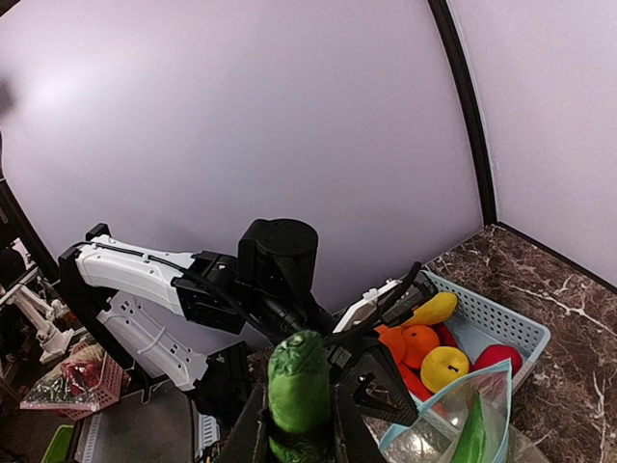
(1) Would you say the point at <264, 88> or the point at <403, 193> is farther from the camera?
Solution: the point at <403, 193>
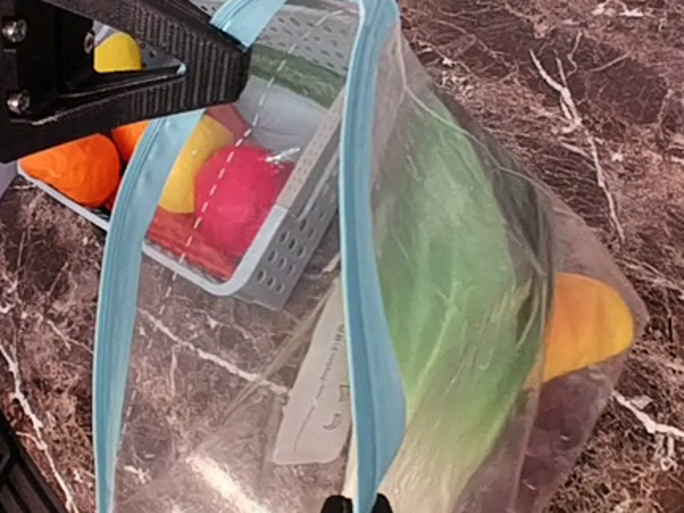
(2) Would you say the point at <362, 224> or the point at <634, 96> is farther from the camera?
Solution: the point at <634, 96>
